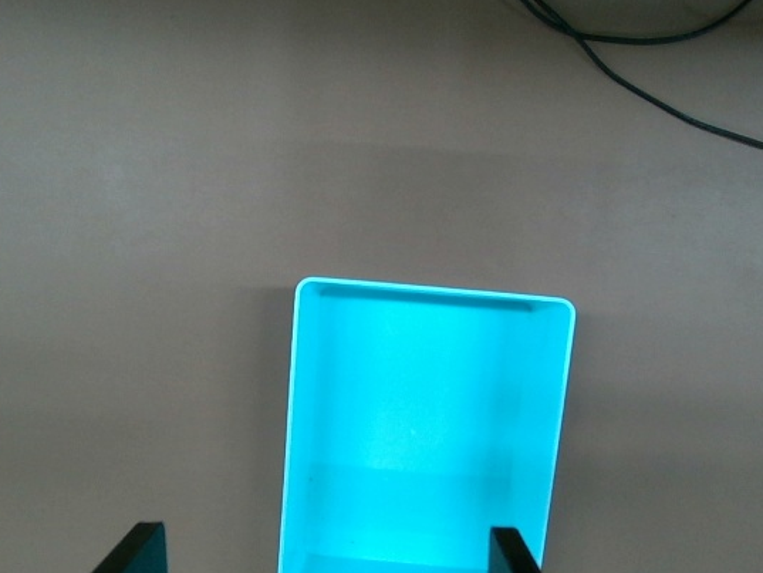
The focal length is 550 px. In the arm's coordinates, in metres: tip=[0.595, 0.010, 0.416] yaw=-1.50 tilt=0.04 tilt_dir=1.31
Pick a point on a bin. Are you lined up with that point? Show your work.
Bin: pixel (422, 407)
Where the gripper would land: (369, 353)
Error right in the picture: about 0.056 m
Error up in the picture: about -0.058 m
Picture right, in the arm's axes = (cos(yaw), sin(yaw)) = (cos(-1.50), sin(-1.50)) = (0.071, -0.997)
Picture up, in the arm's axes = (-sin(yaw), cos(yaw)) = (0.997, 0.071)
Move = error right * picture right + error up * picture up = 0.056 * (0.071, -0.997) + (-0.058) * (0.997, 0.071) = (-0.054, -0.060) m
New position = tip + move = (0.595, 0.010) + (-0.054, -0.060) = (0.541, -0.050) m
Distance to move = sqrt((-0.054)^2 + (-0.060)^2) = 0.081 m
Lined up (within 0.02 m)? 0.081 >= 0.02, so no
